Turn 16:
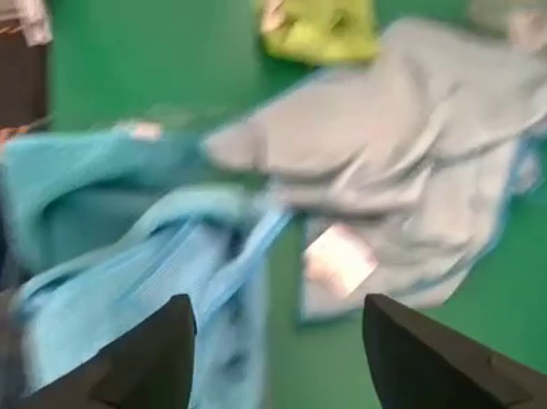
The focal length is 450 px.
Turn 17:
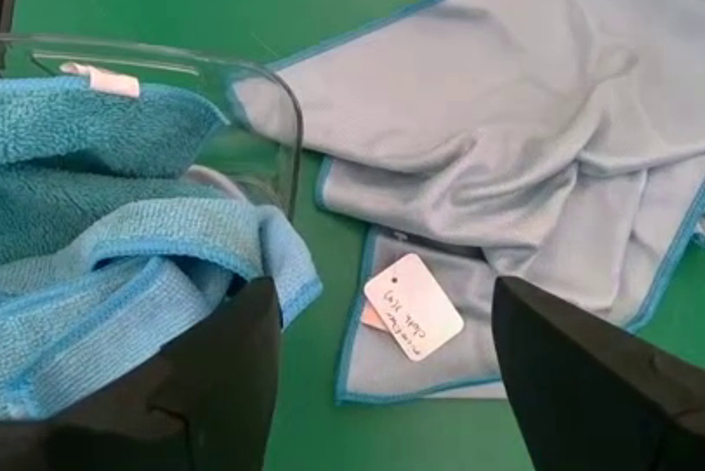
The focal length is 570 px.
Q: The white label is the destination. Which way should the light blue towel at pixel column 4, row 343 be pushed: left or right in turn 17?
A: right
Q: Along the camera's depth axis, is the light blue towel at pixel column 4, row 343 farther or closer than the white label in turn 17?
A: closer
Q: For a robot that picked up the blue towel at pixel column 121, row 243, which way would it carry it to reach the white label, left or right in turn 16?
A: right
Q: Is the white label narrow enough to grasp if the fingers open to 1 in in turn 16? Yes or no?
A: no
